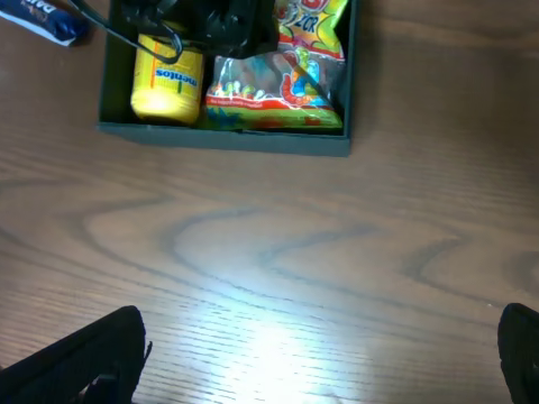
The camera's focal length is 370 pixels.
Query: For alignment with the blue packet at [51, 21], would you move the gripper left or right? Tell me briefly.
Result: Hmm, left.
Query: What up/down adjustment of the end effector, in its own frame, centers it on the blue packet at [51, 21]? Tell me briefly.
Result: Shift 0.084 metres up.
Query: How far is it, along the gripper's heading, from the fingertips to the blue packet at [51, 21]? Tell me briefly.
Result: Estimated 0.311 metres.
